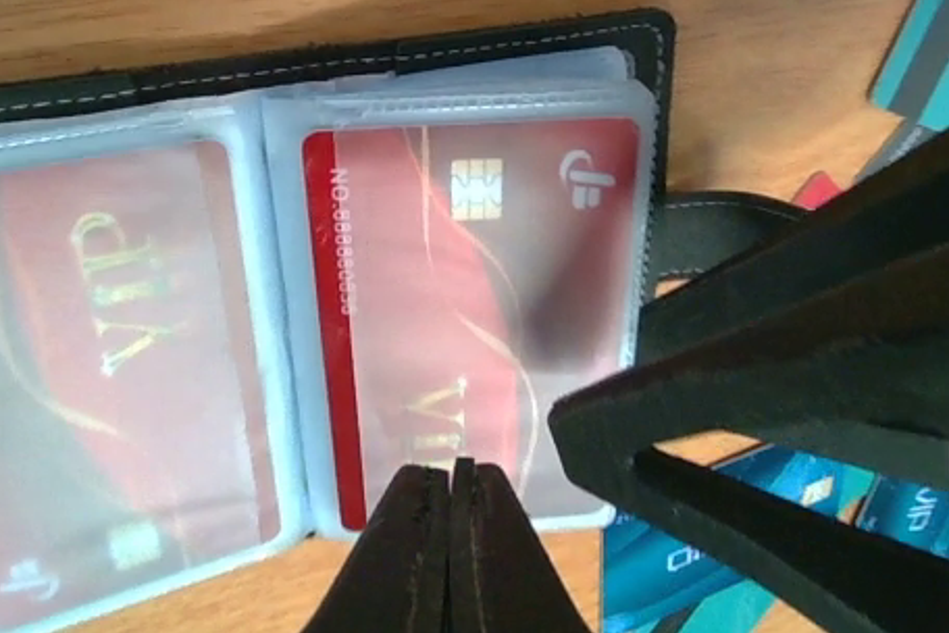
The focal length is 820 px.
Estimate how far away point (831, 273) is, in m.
0.13
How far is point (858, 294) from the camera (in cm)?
9.7
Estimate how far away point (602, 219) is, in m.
0.14
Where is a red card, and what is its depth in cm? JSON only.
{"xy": [475, 244], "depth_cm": 14.1}
